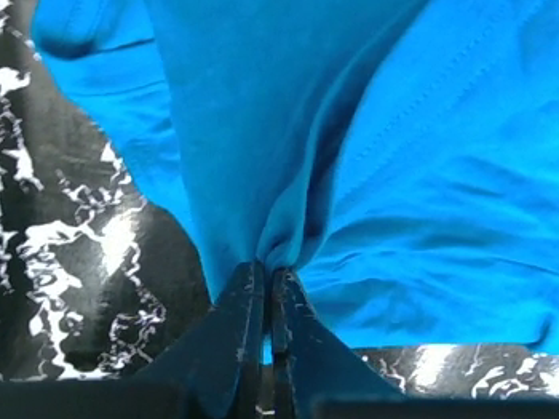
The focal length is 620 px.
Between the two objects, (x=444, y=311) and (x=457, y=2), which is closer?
(x=457, y=2)

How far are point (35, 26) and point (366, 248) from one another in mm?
158

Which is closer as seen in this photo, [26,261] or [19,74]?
[19,74]

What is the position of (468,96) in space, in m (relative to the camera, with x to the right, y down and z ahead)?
(0.069, -0.041, 0.227)

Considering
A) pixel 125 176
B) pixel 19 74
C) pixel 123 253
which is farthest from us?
pixel 123 253

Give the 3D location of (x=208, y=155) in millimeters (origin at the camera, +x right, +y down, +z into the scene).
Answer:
(-24, -18, 212)

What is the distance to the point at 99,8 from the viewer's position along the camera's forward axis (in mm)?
209

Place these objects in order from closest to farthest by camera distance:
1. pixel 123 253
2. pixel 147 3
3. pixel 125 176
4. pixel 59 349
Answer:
1. pixel 147 3
2. pixel 125 176
3. pixel 123 253
4. pixel 59 349

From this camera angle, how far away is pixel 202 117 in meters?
0.212

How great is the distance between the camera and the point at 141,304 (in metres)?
0.315

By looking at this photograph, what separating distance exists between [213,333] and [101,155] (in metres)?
0.174

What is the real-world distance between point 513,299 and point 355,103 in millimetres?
133

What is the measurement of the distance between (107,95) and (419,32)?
0.112 metres

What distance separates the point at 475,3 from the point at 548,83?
0.046 meters

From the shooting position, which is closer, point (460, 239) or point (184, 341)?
point (184, 341)

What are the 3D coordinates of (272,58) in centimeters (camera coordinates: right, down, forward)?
(-0.2, -5.1, 20.9)

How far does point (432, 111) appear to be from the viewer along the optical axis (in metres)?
0.227

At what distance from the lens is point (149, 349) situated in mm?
338

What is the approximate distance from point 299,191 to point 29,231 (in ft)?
0.495

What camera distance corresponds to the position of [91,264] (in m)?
0.296

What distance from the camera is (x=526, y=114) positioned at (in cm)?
23.8

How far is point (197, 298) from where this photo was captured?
312mm

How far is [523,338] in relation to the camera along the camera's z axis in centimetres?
29.7
